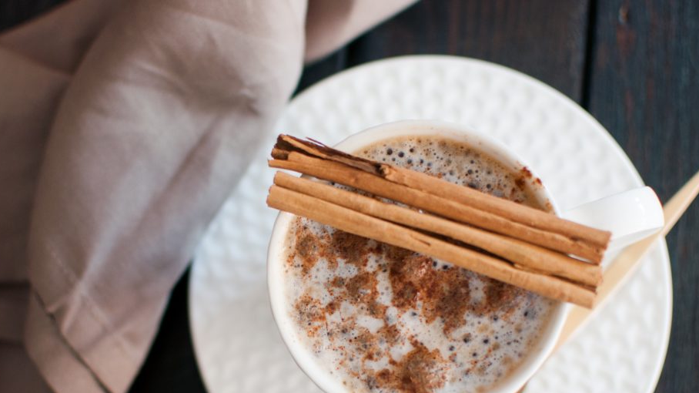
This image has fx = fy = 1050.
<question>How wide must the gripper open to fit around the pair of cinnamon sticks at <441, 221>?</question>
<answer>2.1 cm</answer>
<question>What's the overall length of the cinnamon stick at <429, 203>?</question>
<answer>9.8 cm</answer>
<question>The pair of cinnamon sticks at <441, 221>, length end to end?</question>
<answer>9.9 cm</answer>
